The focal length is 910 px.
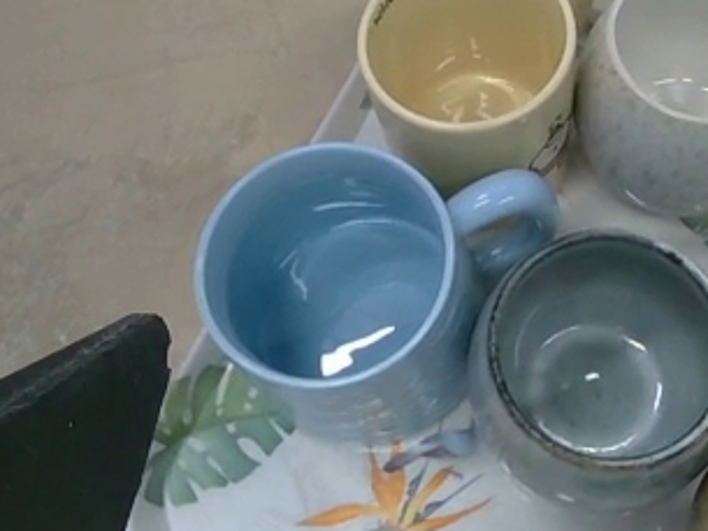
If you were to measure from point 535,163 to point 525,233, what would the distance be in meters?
0.035

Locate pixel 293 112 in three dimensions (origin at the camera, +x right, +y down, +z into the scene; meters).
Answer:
(-0.028, -0.074, 0.441)

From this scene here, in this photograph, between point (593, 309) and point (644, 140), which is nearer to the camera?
point (644, 140)

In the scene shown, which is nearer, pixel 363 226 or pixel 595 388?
pixel 595 388

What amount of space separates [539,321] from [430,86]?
4.42 inches

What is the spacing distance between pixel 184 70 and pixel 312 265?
0.460ft

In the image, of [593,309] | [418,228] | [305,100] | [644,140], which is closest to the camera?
[644,140]

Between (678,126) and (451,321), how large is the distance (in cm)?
10.7

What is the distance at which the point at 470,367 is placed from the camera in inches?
12.36

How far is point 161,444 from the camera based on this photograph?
15.55 inches

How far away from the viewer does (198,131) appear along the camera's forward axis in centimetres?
44.7

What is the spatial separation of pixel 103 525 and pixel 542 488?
0.657ft

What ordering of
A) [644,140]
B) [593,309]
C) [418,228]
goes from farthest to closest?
[418,228] → [593,309] → [644,140]

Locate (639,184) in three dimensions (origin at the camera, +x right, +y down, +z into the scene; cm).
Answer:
(11.3, -3.2, 34.7)

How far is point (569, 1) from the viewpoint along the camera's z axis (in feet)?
1.143

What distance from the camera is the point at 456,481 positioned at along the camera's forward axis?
367 millimetres

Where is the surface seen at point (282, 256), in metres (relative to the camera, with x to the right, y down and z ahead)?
(-0.028, -0.004, 0.369)

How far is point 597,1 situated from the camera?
17.00 inches

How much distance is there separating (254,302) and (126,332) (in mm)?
215

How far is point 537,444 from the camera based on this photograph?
28.1 centimetres

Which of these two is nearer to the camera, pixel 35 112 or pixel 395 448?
pixel 395 448

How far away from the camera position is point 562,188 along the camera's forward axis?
39.6 centimetres

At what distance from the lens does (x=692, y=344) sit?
0.995 ft
